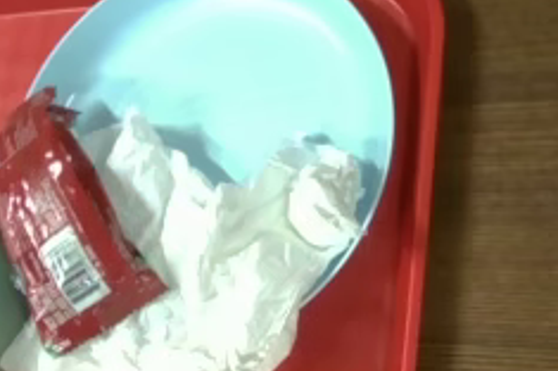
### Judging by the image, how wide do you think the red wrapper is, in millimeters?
47

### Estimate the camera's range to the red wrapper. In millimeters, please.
311

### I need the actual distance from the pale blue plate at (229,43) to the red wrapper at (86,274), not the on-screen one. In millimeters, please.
127

